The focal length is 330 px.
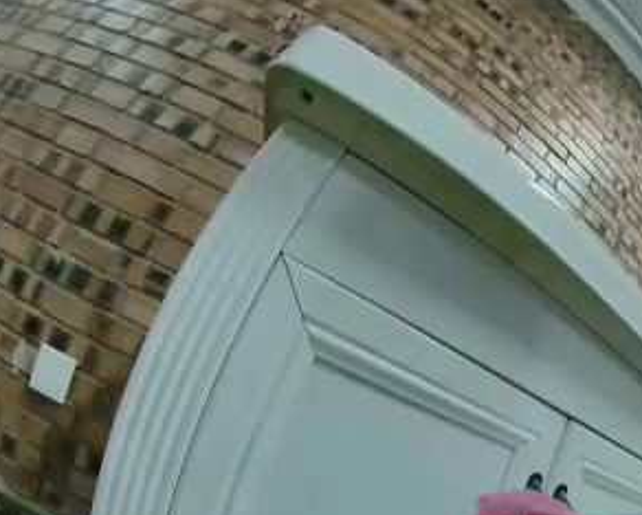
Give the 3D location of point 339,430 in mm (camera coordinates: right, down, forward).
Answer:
(7, 113, 205)

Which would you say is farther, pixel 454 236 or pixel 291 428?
pixel 454 236

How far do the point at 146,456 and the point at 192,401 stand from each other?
4.6 centimetres

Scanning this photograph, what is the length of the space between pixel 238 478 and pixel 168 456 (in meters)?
0.05

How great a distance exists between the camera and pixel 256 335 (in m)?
0.21

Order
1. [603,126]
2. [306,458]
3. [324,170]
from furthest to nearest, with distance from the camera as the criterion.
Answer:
[603,126], [324,170], [306,458]

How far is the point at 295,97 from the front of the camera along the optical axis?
9.55 inches

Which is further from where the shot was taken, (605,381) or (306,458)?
(605,381)

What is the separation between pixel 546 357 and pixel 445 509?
0.16 metres

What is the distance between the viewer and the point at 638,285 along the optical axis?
0.84 m

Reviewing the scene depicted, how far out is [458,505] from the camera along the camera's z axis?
0.639 feet

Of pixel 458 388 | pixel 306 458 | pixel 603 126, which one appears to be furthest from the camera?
pixel 603 126

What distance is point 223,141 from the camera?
768mm

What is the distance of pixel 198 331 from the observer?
21.2 cm

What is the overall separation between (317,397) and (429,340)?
9.0cm

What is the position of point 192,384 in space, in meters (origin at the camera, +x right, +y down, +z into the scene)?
(-0.082, 0.071, 0.202)

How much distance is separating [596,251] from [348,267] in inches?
8.20

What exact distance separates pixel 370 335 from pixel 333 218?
0.08 metres

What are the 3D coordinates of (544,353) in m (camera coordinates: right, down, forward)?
(0.190, 0.075, 0.236)

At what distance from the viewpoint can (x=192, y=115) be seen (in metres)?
0.78

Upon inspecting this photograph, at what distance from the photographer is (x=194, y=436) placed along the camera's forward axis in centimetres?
19.3

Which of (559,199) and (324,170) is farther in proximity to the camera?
(559,199)

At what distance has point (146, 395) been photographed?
0.20m
